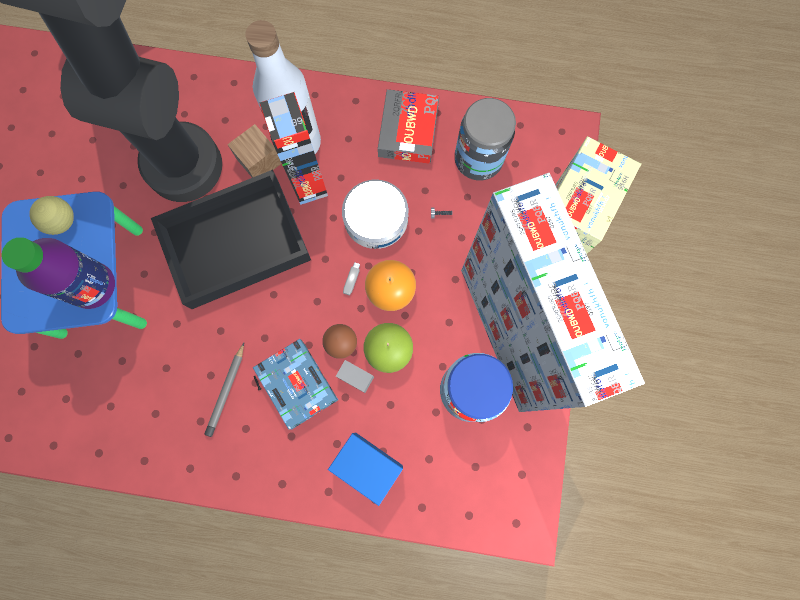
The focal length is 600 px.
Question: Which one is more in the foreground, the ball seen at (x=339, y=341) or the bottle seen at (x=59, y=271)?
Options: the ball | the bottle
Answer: the bottle

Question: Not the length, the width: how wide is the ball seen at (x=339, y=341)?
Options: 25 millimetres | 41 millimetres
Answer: 41 millimetres

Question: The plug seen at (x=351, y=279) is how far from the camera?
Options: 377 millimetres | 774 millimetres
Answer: 774 millimetres

